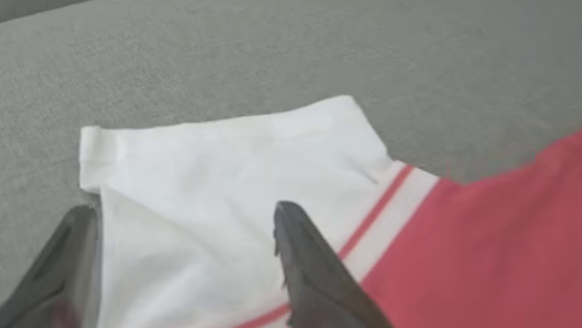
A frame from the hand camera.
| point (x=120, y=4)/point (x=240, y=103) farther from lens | Point (x=120, y=4) |
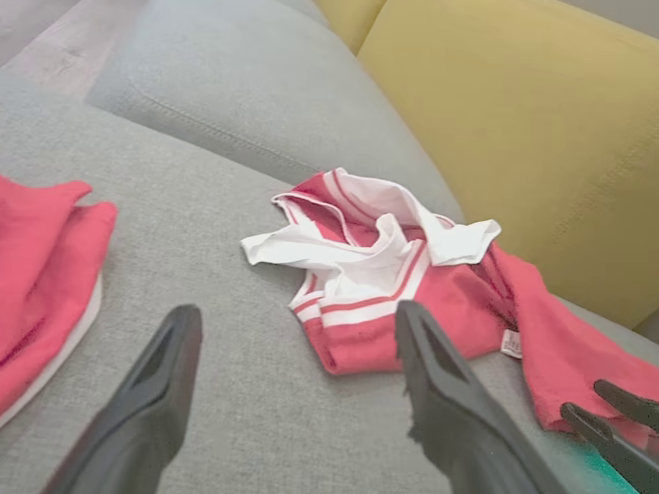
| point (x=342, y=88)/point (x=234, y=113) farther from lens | Point (x=342, y=88) |
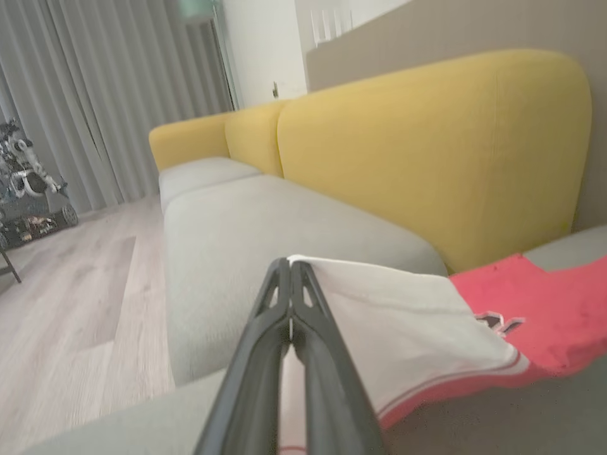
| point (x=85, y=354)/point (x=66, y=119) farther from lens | Point (x=66, y=119) |
